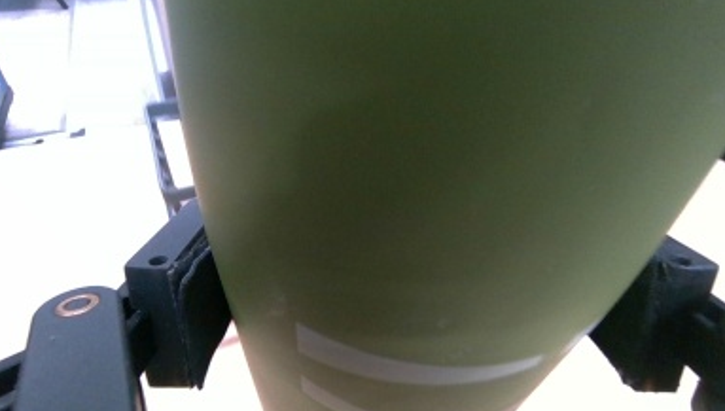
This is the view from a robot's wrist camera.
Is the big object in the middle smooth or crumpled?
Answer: It is smooth.
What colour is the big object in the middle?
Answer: It is green.
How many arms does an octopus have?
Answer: An octopus has eight arms.
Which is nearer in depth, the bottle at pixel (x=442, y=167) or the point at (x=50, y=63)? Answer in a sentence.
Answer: The bottle at pixel (x=442, y=167) is closest.
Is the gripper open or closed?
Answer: Closed around an object
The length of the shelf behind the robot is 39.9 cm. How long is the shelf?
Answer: 39.9 cm
